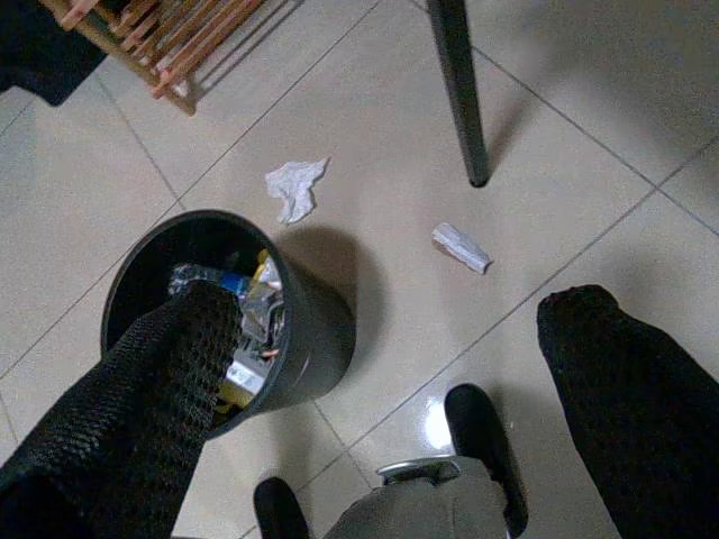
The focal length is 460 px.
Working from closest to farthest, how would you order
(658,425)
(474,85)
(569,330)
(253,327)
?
(658,425)
(569,330)
(474,85)
(253,327)

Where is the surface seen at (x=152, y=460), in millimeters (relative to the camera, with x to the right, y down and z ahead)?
(-29, 28, 64)

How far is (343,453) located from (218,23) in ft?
2.465

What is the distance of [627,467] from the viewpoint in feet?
0.228

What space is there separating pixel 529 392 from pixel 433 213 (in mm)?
281

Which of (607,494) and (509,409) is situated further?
(509,409)

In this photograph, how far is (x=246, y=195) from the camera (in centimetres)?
80.5

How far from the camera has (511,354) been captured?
606mm

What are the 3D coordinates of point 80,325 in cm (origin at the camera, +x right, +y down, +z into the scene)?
(-54.6, 11.8, 88.5)

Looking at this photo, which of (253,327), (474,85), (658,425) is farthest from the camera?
(253,327)

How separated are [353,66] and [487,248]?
0.398m

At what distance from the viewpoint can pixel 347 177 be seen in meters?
0.740

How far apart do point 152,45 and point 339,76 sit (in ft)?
1.148

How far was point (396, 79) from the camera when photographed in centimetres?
74.8

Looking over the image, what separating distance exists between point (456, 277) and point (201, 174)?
514 millimetres

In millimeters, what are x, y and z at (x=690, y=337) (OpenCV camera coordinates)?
(398, 87, 546)

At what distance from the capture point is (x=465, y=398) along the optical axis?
23.47 inches

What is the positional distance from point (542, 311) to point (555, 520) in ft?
1.904

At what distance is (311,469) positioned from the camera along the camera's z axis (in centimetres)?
67.3

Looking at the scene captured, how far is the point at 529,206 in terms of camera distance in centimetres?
63.5

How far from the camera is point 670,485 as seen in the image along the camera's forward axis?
2.41 inches

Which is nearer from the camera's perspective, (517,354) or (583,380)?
(583,380)

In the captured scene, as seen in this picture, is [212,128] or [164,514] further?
[212,128]
